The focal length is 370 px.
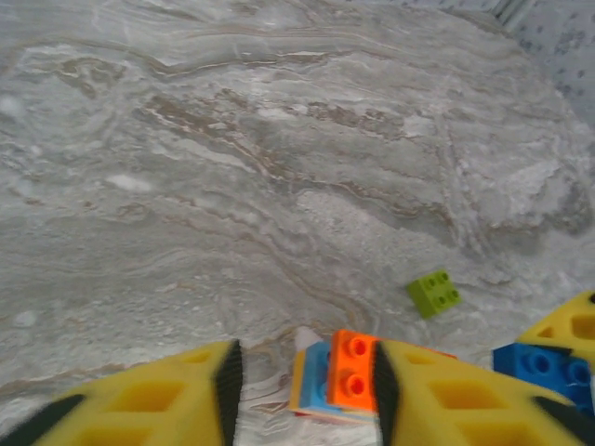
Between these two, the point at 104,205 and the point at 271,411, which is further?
the point at 104,205

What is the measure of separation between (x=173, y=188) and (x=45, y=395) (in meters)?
0.159

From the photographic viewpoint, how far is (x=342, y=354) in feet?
0.526

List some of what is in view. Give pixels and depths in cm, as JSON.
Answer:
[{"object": "lime green brick", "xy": [432, 293], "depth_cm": 30.0}]

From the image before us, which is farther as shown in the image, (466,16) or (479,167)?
(466,16)

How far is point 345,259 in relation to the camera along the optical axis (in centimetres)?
31.1

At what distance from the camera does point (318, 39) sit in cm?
45.2

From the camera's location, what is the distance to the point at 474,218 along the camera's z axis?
38.6cm

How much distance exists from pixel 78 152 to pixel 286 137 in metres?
0.178

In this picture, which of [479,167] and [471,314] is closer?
[471,314]

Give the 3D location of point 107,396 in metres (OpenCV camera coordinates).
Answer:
(-0.034, 0.030, 0.062)

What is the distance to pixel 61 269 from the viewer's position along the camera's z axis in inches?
9.35

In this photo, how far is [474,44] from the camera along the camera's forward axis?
58.3 centimetres

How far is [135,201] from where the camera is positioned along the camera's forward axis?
27.6 centimetres

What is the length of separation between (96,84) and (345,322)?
0.963 ft

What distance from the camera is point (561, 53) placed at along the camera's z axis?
0.649 meters

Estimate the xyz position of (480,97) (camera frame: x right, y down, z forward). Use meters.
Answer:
(0.251, -0.178, 0.510)
